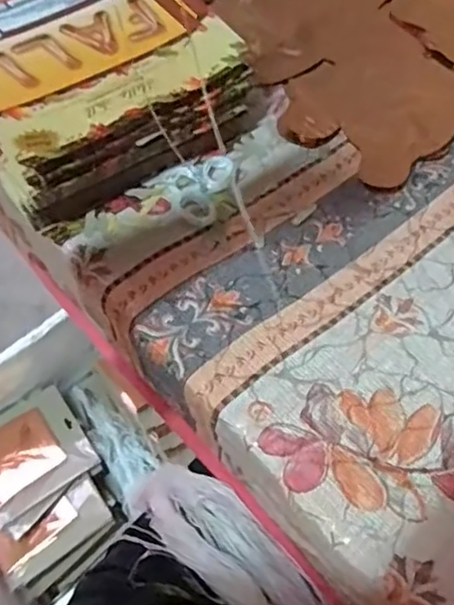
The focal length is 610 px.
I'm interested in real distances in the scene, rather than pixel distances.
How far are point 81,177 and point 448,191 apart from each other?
29.7cm

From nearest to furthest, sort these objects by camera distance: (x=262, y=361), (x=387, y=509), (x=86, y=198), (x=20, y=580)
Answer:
(x=387, y=509), (x=262, y=361), (x=86, y=198), (x=20, y=580)

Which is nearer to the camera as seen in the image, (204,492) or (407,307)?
(407,307)

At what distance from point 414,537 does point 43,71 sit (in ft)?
1.40

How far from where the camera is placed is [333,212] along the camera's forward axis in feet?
1.63

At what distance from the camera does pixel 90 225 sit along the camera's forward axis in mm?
482

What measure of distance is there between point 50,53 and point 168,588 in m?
0.43

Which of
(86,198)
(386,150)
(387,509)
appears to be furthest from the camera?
(386,150)

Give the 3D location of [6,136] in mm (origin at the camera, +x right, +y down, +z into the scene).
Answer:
(-152, -115, 443)

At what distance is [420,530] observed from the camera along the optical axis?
367 millimetres

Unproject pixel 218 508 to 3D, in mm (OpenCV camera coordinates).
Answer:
(-6, 182, 538)

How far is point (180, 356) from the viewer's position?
0.43 metres

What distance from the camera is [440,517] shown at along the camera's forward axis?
0.37 metres

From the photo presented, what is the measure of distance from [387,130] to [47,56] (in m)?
0.29

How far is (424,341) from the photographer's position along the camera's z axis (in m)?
0.44

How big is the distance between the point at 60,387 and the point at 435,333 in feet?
2.55

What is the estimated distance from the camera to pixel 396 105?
551 millimetres

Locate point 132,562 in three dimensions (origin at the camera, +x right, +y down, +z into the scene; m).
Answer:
(-0.077, 0.215, 0.509)

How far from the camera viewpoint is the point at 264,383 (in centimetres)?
41.9

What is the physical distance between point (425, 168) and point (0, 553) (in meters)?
0.76

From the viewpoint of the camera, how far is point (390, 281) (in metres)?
0.46

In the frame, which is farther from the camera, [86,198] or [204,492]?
[204,492]
